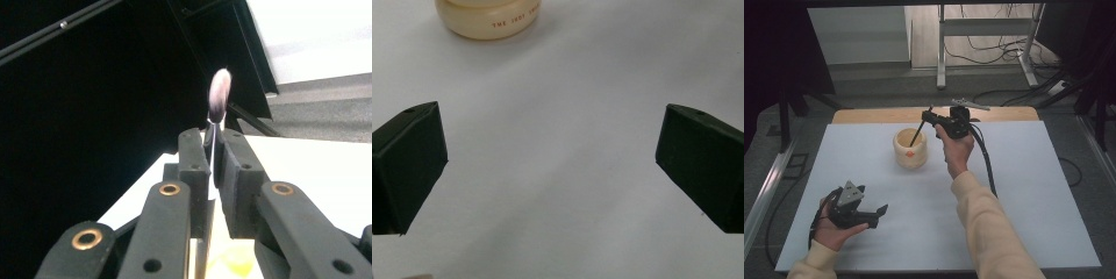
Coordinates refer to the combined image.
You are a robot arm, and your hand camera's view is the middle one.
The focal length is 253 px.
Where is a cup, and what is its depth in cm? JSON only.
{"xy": [489, 18], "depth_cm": 21.6}
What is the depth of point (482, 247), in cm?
14.5
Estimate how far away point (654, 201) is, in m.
0.157
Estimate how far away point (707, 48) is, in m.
0.234
